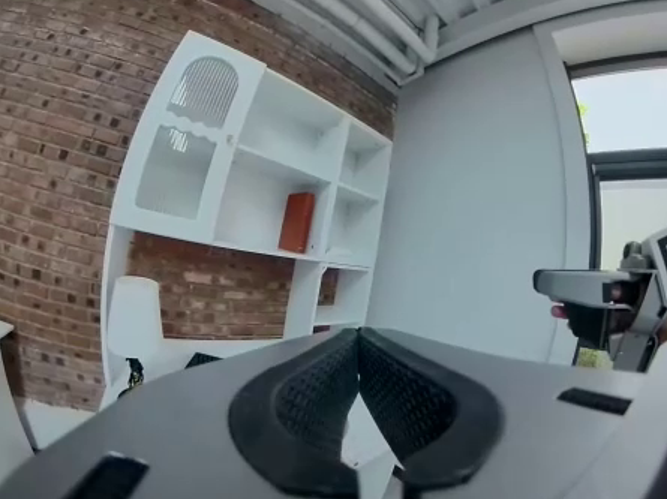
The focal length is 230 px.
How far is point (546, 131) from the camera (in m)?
0.83
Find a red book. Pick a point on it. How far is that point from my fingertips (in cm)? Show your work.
Where the fingertips would meet: pixel (374, 329), depth ≈ 11.0 cm
Red book: pixel (297, 222), depth ≈ 91.8 cm
Ahead = object depth - fingertip depth = 91.8 - 11.0 = 80.8 cm
Right of the fingertips ≈ -26.1 cm
Down from the fingertips ≈ -6.7 cm
Total distance = sqrt(ahead^2 + right^2 + down^2) = sqrt(80.8^2 + (-26.1)^2 + (-6.7)^2) = 85.2 cm
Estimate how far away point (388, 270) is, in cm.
137.1
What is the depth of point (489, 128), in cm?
105.1
